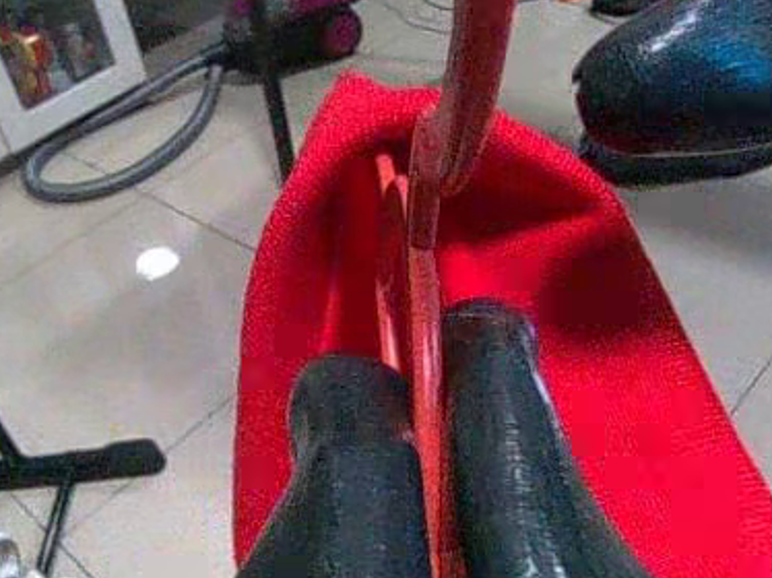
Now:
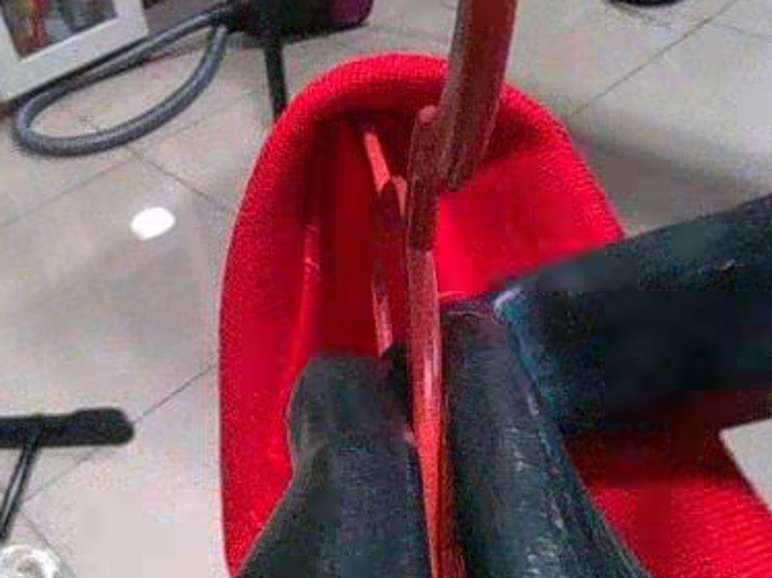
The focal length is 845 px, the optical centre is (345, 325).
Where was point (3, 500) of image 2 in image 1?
[44, 536]
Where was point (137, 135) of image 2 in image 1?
[143, 176]
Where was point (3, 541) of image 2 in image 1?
[47, 576]
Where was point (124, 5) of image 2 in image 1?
[122, 52]
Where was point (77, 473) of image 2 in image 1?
[113, 505]
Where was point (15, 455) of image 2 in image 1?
[52, 491]
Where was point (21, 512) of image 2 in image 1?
[62, 547]
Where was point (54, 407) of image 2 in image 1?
[86, 443]
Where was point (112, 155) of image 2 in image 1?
[120, 198]
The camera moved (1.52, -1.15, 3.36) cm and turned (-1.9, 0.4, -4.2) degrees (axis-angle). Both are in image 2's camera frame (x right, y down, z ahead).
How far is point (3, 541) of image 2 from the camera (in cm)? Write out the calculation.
Same point in image 1: (47, 576)
Lens distortion: small
With the camera's turn undone = (47, 576) rotated by (1.9, -0.4, 4.2) degrees = (27, 524)
Disparity in x = 27 - 3 = 24 px
Pixels from centre = 27 - 345 = -318 px
Depth = (focal length * move right - pixels from centre * move ahead) / disparity = (845 * 1.52 - (-318) * 3.36) / 24 = (1284.4 - (-1068.48)) / 24 = 2352.88 / 24 = 98.0 cm
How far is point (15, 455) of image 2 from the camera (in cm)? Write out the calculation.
Same point in image 1: (52, 491)
Lens distortion: small
With the camera's turn undone = (52, 491) rotated by (1.9, -0.4, 4.2) degrees = (37, 440)
Disparity in x = 37 - 15 = 22 px
Pixels from centre = 37 - 345 = -308 px
Depth = (focal length * move right - pixels from centre * move ahead) / disparity = (845 * 1.52 - (-308) * 3.36) / 22 = (1284.4 - (-1034.88)) / 22 = 2319.28 / 22 = 105.4 cm
